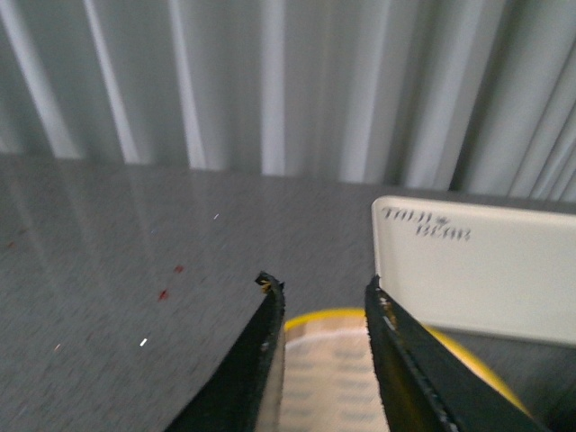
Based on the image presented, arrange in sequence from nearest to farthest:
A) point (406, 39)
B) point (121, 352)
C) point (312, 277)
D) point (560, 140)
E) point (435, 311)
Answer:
1. point (121, 352)
2. point (435, 311)
3. point (312, 277)
4. point (406, 39)
5. point (560, 140)

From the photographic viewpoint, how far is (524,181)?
609 mm

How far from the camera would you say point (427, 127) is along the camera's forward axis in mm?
578

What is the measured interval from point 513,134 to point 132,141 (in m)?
0.651

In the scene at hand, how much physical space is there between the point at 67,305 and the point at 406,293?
39.6 cm

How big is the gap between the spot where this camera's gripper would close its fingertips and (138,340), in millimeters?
324

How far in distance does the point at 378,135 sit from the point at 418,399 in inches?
22.82

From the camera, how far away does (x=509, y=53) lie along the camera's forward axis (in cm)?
51.3

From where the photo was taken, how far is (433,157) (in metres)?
0.602

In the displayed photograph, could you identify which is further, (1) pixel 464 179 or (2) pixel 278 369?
(1) pixel 464 179

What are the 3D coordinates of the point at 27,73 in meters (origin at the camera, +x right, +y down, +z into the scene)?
(-0.444, -0.253, 0.608)

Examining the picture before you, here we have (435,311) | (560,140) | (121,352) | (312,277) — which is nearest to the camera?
(121,352)

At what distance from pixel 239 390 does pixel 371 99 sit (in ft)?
1.888

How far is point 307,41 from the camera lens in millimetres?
541

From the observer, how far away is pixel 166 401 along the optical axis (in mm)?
310

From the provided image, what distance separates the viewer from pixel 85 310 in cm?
39.4

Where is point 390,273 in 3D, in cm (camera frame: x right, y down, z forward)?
(13.6, 6.9, 47.6)

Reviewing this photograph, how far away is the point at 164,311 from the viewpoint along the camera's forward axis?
39.9 centimetres

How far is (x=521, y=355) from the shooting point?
370 millimetres

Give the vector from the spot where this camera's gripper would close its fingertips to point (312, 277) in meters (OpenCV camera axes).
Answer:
(0.023, 0.050, 0.355)

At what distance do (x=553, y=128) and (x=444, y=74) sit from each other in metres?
0.195

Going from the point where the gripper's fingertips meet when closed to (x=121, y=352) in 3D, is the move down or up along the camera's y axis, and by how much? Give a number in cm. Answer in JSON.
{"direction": "down", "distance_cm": 10.8}

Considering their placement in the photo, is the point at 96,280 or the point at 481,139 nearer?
the point at 96,280

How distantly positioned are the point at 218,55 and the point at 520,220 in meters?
0.571

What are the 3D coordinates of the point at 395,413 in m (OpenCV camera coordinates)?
(0.023, 0.042, 0.077)

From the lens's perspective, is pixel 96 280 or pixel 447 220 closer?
pixel 96 280

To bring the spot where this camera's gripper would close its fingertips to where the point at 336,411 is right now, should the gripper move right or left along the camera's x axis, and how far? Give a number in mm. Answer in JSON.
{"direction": "right", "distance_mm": 30}
